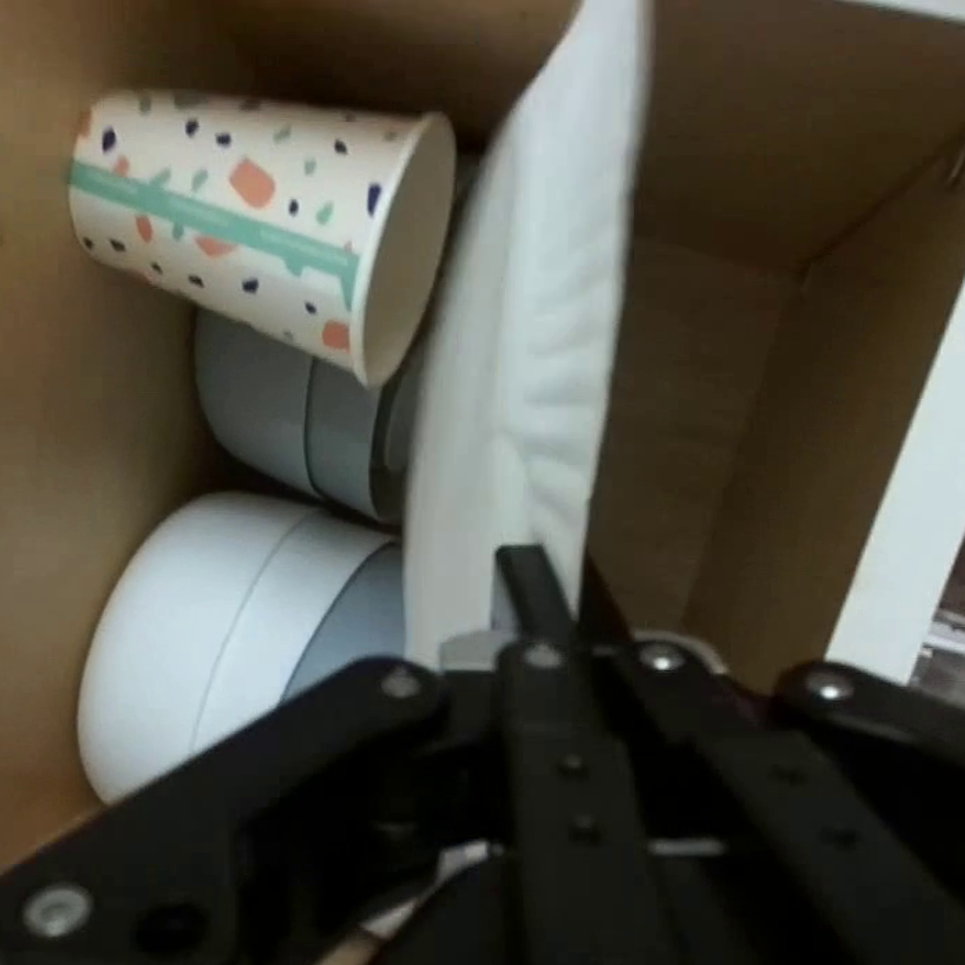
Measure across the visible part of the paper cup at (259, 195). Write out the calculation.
Actual span ≈ 7.0 cm
Endpoints: (248, 324), (268, 101)
Apparent span = √((268 − 248)² + (324 − 101)²) = 224 px
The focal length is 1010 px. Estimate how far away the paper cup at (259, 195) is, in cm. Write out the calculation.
Distance = focal length × actual span ÷ apparent span = 1010 × 7.0 ÷ 224 = 31.6 cm
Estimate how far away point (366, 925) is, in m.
0.116
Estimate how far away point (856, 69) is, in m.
0.263
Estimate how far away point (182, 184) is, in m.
0.316
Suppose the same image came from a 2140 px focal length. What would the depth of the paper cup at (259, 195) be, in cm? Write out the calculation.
Distance = focal length × actual span ÷ apparent span = 2140 × 7.0 ÷ 224 = 66.9 cm
